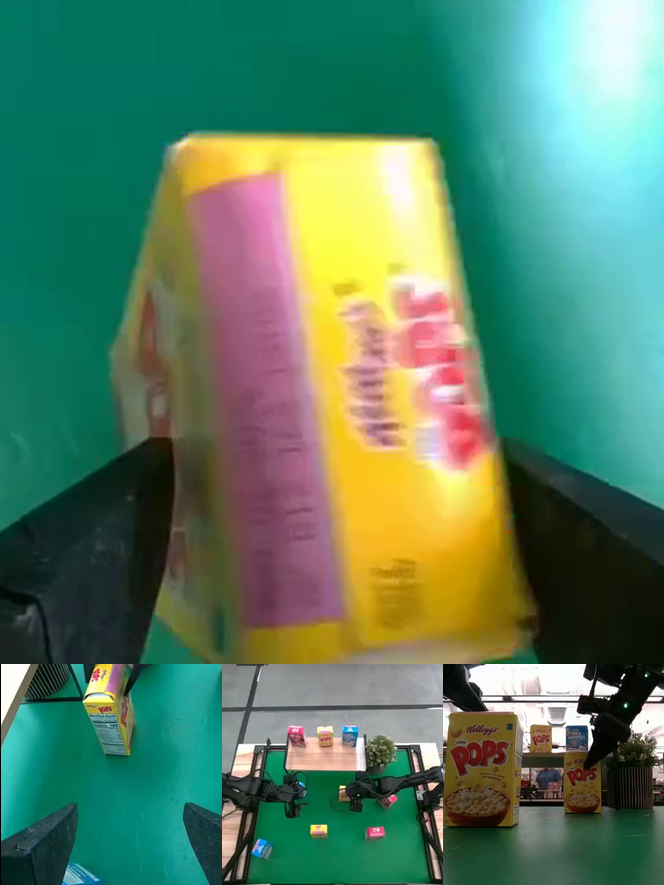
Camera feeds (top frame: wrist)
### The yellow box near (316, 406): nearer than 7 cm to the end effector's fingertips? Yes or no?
yes

